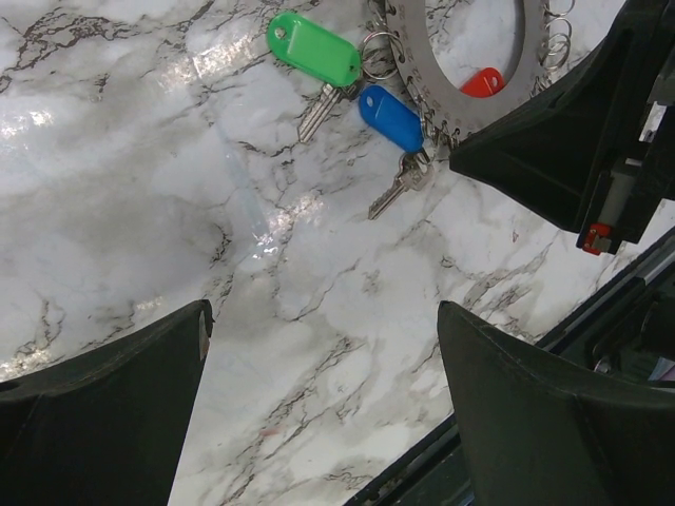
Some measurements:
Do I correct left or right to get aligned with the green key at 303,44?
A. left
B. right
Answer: A. left
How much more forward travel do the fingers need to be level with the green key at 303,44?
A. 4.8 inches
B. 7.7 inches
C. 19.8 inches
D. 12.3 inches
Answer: A. 4.8 inches
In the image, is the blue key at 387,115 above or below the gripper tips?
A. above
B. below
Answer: A. above
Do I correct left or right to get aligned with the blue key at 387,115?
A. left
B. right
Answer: B. right
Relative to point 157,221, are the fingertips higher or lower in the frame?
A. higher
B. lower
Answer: B. lower
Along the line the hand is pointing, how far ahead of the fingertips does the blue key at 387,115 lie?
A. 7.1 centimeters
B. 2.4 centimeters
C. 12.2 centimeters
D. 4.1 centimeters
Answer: C. 12.2 centimeters
